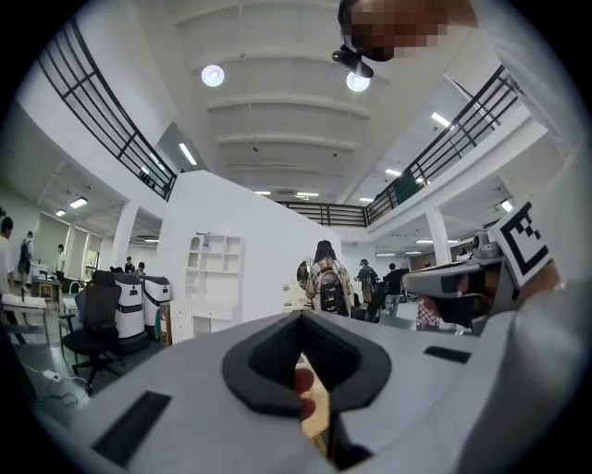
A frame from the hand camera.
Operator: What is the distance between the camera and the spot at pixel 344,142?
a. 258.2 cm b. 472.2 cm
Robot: b.
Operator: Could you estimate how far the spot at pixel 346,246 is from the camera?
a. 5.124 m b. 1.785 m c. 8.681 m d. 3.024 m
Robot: a.
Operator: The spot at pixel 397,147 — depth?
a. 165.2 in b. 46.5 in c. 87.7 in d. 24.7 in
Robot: a.
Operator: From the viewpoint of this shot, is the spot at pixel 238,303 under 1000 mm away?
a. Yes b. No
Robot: b.
